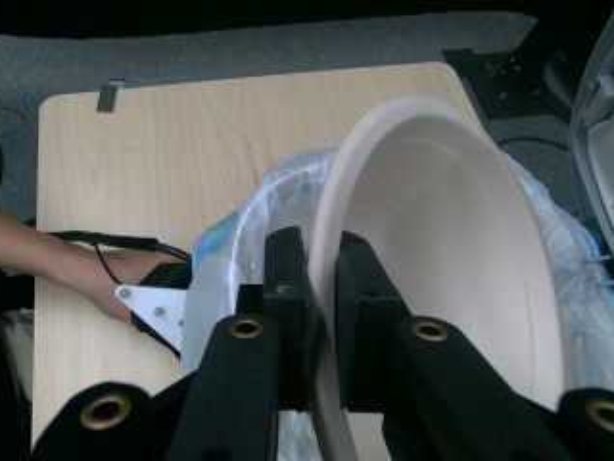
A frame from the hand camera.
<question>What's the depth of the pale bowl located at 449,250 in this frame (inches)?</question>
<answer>7.7 inches.</answer>
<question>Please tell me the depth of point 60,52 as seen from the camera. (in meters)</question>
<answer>1.342 meters.</answer>
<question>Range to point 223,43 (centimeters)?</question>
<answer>143.4 centimeters.</answer>
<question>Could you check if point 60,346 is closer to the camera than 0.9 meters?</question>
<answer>Yes.</answer>
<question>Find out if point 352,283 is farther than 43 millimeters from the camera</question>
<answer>Yes.</answer>
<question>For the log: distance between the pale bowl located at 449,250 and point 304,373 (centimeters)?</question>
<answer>13.5 centimeters.</answer>
